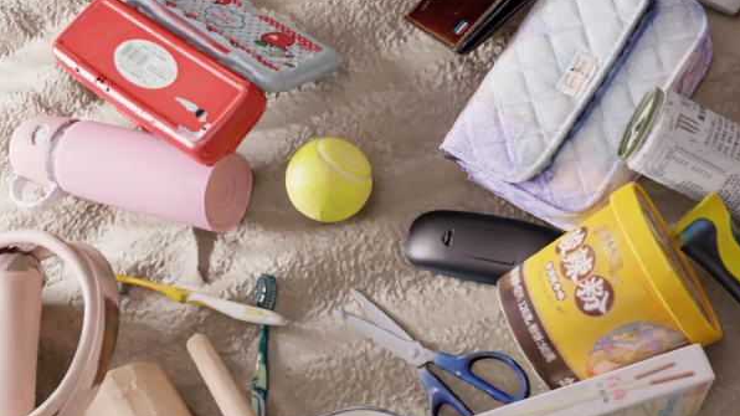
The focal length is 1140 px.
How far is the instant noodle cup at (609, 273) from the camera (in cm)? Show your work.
Opposite edges: (516, 340), (685, 255)
Physical span across the line of sight ~ 12.7 cm
Span in pixels = sqrt((685 - 516)**2 + (340 - 255)**2) = 189 px
Distance from the camera = focal length * physical span / span in pixels = 1140 * 12.7 / 189 = 76.6 cm
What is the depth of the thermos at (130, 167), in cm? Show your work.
Opposite edges: (8, 158), (251, 189)
Physical span across the line of sight ~ 19.8 cm
Span in pixels = sqrt((251 - 8)**2 + (189 - 158)**2) = 245 px
Distance from the camera = focal length * physical span / span in pixels = 1140 * 19.8 / 245 = 92.1 cm
